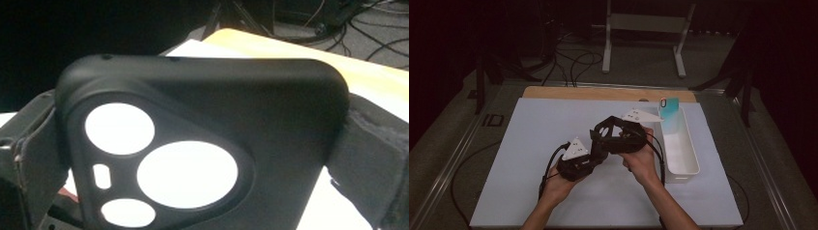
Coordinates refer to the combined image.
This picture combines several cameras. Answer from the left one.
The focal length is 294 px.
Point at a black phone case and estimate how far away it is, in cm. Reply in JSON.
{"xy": [203, 148], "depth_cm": 8.1}
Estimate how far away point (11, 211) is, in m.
0.069
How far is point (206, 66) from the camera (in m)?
0.076
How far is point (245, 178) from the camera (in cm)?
8.5
